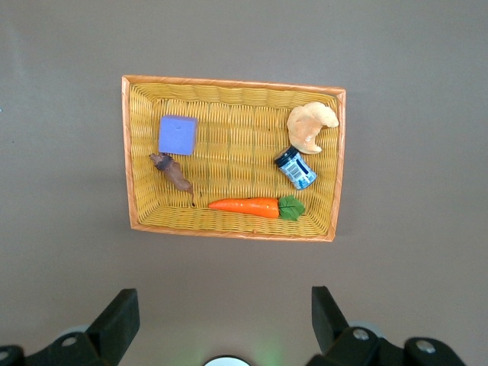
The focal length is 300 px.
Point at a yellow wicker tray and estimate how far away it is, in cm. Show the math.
Position in the image: (241, 114)
Edge pixels: (125, 153), (342, 165)
Span in the image = sqrt((342 - 125)^2 + (165 - 153)^2) = 217 px
Real span ≈ 39.1 cm
Distance = focal length * real span / span in the image = 300 * 39.1 / 217 = 54.1 cm
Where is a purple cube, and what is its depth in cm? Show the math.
Position in the image: (177, 129)
Edge pixels: (175, 153), (179, 116)
Span in the image = sqrt((179 - 175)^2 + (153 - 116)^2) = 37 px
Real span ≈ 6.6 cm
Distance = focal length * real span / span in the image = 300 * 6.6 / 37 = 53.5 cm
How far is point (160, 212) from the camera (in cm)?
59.3
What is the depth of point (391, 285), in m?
0.64
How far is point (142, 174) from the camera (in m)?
0.56
